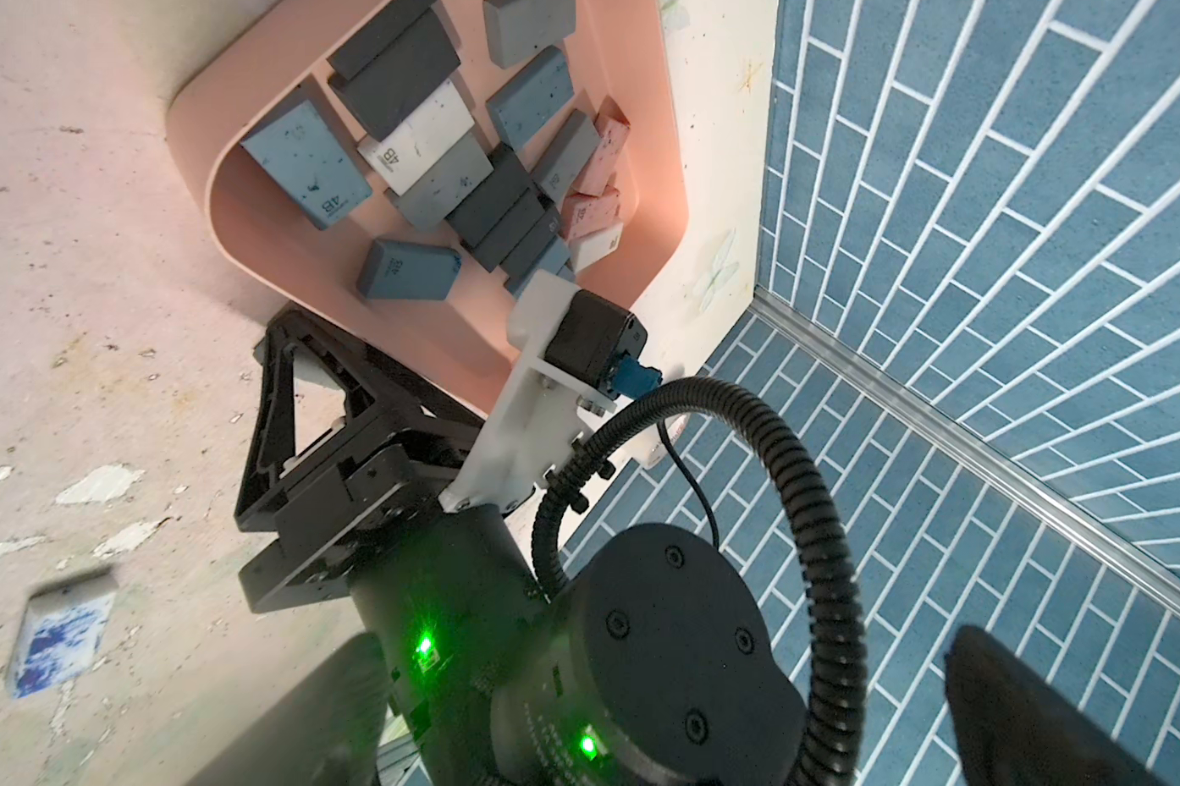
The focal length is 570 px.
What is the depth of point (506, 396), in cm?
18.5
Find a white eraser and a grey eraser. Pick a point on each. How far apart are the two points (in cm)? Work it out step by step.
White eraser: at (433, 128), depth ≈ 23.4 cm
Grey eraser: at (529, 15), depth ≈ 24.3 cm
Gap in the image plane ≈ 6.1 cm
Depth gap = 24.3 − 23.4 = 0.9 cm
Straight-line distance = √(gap in the image plane² + depth gap²) = √(6.1² + 0.9²) = 6.2 cm
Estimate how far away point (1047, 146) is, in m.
0.419
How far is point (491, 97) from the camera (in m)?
0.260
